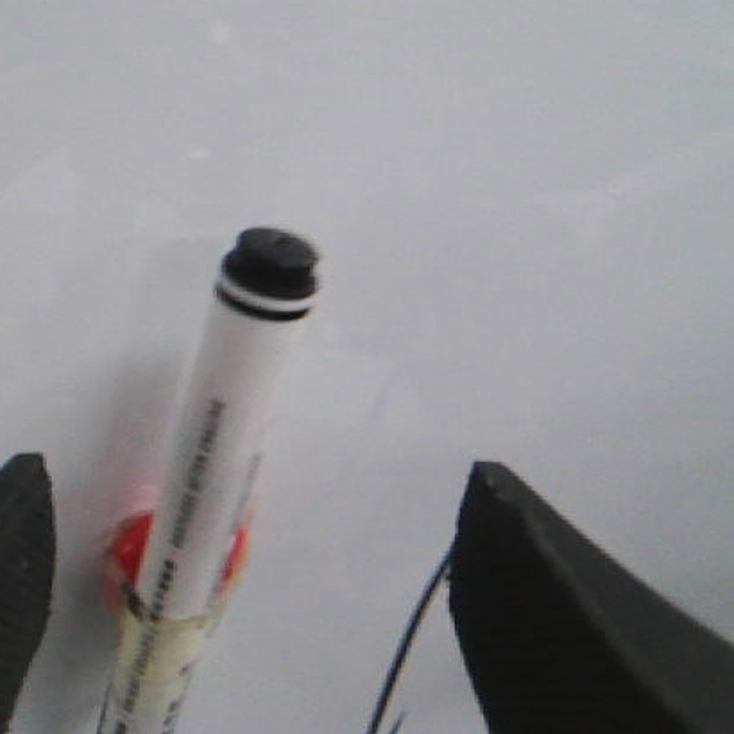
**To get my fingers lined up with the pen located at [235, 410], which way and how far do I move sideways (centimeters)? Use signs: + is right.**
-0.3

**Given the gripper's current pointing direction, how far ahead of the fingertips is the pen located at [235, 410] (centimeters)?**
1.6

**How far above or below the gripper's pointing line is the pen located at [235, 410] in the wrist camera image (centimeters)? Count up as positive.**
+0.7

